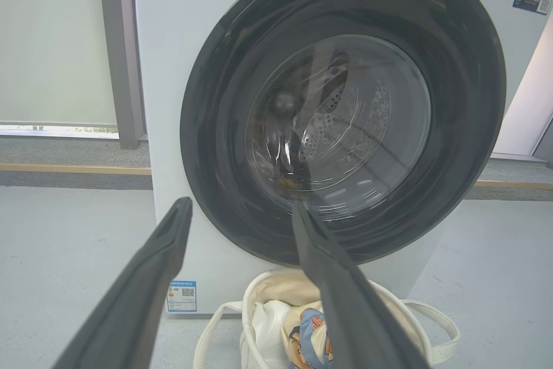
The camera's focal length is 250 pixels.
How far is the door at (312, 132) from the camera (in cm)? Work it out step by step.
Actual span ≈ 47.0 cm
Endpoints: (180, 132), (498, 132)
Span in the image = 498 − 180 = 318 px
Depth = focal length × actual span / span in the image = 250 × 47.0 / 318 = 36.9 cm
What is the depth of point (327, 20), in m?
0.311
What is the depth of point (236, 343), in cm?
55.8
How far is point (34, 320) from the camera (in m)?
0.576
